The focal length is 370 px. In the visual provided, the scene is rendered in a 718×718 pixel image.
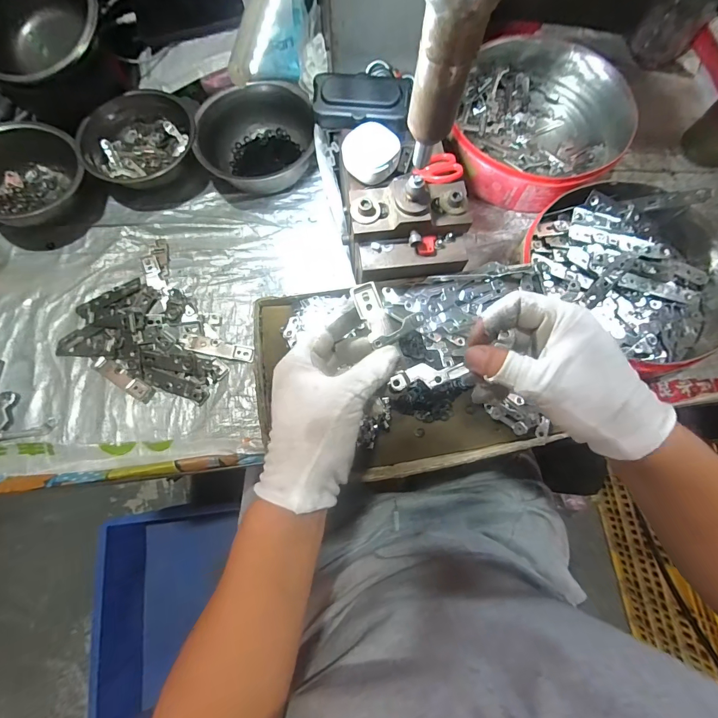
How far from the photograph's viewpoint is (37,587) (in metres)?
0.959

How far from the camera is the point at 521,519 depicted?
0.470m

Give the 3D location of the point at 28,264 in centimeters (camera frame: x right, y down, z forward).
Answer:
(-42.5, -12.2, 47.4)

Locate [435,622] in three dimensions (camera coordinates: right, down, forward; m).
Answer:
(0.061, 0.209, 0.293)

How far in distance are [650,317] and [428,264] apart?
0.315 meters

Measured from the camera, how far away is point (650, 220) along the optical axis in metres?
0.477

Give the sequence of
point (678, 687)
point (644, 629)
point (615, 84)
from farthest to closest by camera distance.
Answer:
point (644, 629)
point (615, 84)
point (678, 687)

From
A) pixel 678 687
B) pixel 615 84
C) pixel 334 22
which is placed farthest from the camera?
pixel 615 84

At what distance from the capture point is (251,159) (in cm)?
52.9

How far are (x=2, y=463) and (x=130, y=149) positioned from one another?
0.415 metres

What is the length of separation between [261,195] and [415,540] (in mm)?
477

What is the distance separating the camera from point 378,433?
0.358m

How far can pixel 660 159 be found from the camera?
1.774 feet

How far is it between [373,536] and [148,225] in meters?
0.501

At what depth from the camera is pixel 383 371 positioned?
10.30 inches

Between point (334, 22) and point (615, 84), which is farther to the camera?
point (615, 84)

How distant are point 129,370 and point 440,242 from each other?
1.249 ft

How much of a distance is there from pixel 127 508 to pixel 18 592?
0.300 meters

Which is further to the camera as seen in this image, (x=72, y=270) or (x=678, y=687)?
(x=72, y=270)

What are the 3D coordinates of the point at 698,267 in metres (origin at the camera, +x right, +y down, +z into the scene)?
(0.436, -0.117, 0.475)

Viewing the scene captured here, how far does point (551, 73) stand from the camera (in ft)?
1.850

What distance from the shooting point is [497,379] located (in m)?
0.250
